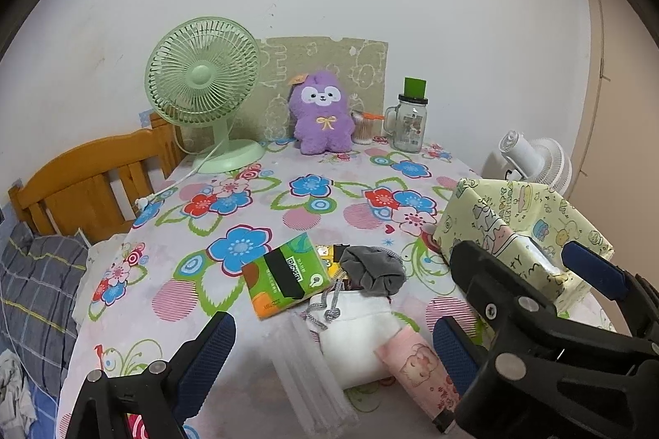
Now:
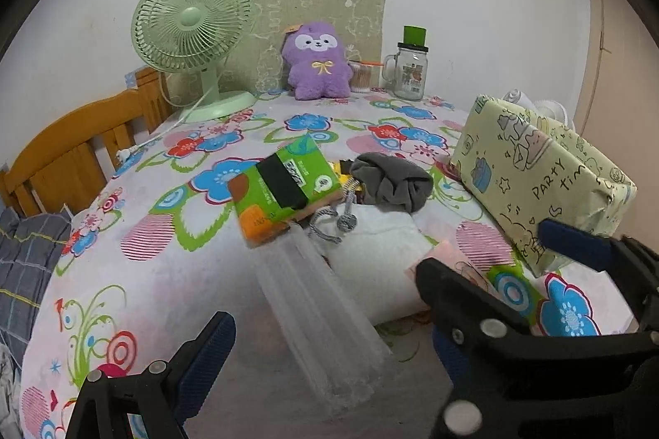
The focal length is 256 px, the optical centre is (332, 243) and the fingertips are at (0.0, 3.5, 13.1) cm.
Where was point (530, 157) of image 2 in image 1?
[495, 248]
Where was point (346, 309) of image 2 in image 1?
[327, 379]
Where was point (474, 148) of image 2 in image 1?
[453, 228]
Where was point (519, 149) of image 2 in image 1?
[487, 240]
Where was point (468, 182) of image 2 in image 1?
[447, 257]
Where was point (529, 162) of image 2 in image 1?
[494, 252]
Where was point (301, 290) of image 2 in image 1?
[297, 360]
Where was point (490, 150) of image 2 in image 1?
[465, 234]
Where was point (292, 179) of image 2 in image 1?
[293, 274]
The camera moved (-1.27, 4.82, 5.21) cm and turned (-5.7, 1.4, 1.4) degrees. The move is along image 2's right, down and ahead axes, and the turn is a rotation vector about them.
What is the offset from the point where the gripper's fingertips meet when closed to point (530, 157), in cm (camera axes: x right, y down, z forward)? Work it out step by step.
In image 1: (495, 248)
Lens distortion: too large to triangulate
Depth ~ 14.5 cm
Right of the camera ~ 15.3 cm
Down from the camera ~ -6.7 cm
From the fingertips = (right, down, depth) - fingertips = (15.3, -6.7, 14.5) - (0.0, 3.5, 13.1) = (15.3, -10.2, 1.4) cm
Between the fingers? no
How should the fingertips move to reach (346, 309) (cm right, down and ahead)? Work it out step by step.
In image 1: (327, 379)
Lens distortion: too large to triangulate
Depth ~ 11.9 cm
Right of the camera = (x - centre x) * depth / focal length = (346 - 332) * 11.9 / 256 = 0.7 cm
Down from the camera = (y - centre y) * depth / focal length = (309 - 243) * 11.9 / 256 = 3.1 cm
From the fingertips = (right, down, depth) - fingertips = (0.7, 3.1, 11.9) - (0.0, 3.5, 13.1) = (0.7, -0.4, -1.2) cm
Between the fingers? yes
